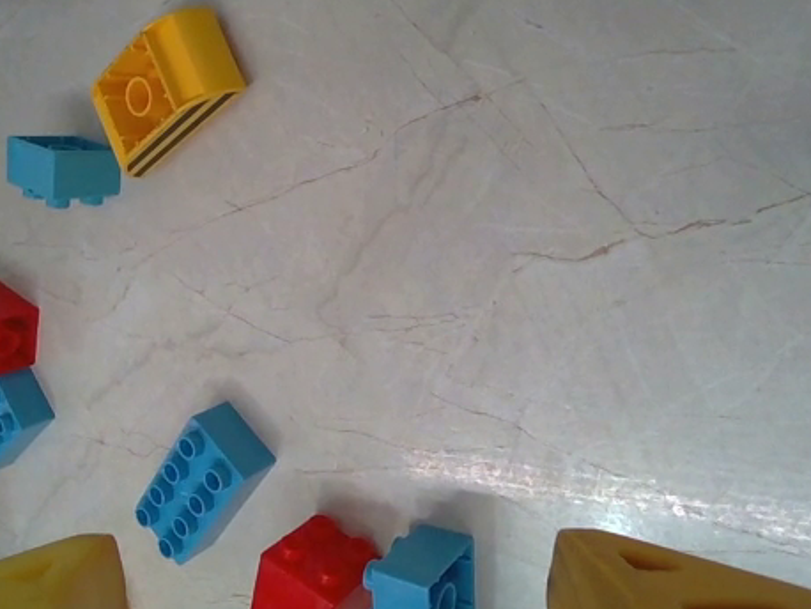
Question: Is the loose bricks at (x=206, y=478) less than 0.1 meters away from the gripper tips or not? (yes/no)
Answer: No.

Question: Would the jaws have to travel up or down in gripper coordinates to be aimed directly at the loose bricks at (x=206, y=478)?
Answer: Down.

